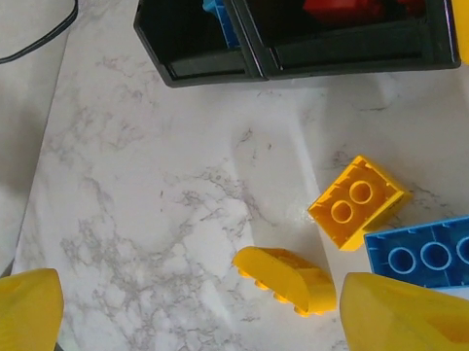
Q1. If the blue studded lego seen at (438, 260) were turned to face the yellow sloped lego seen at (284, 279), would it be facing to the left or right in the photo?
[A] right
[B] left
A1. B

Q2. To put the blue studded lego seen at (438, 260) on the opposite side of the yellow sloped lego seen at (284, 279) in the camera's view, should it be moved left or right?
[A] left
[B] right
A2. A

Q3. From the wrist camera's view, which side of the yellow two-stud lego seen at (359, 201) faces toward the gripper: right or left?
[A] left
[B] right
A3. A

